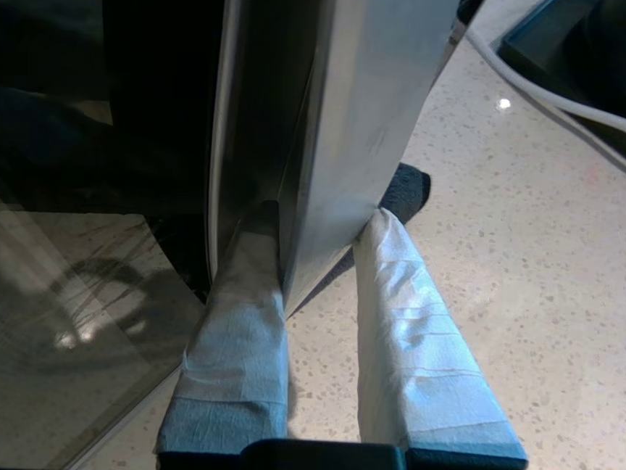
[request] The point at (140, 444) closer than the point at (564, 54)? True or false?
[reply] True
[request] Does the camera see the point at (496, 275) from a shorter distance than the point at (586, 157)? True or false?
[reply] True
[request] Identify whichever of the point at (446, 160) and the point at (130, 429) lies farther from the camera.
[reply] Between the point at (446, 160) and the point at (130, 429), the object deeper in the scene is the point at (446, 160).
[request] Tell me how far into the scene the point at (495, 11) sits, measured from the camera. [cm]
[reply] The scene depth at the point at (495, 11) is 38.5 cm.
